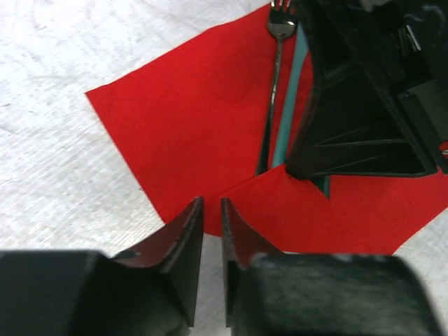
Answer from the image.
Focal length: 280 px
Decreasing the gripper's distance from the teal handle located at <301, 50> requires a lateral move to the right.
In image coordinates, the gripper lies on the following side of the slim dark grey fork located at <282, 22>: left.
